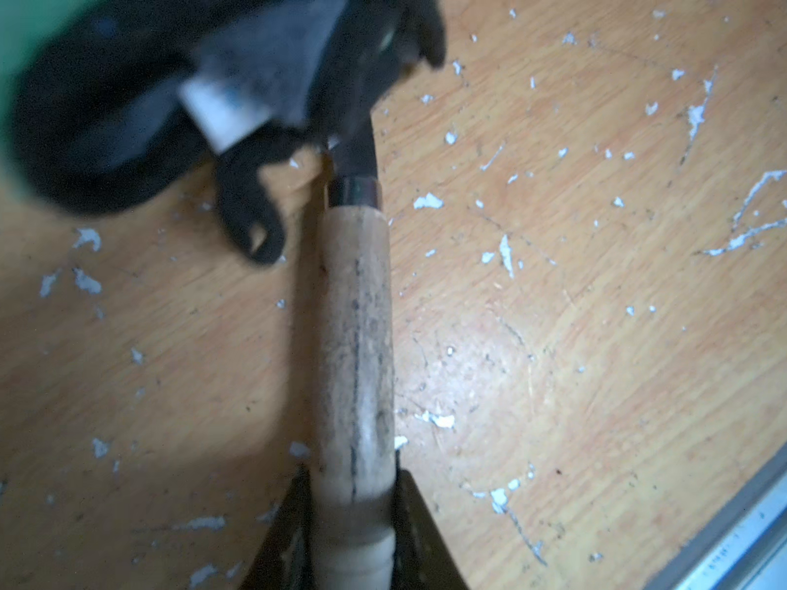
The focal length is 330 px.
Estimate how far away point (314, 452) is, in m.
0.084
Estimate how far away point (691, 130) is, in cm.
12.9
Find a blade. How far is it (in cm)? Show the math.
Pixel: (352, 154)
Opposite edges: (330, 151), (374, 146)
Size in the image = sqrt((374 - 330)**2 + (151 - 146)**2) = 44 px
Physical size ~ 1.3 cm
Depth = focal length * physical size / size in the image = 330 * 1.3 / 44 = 9.8 cm
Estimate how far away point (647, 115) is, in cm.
12.6
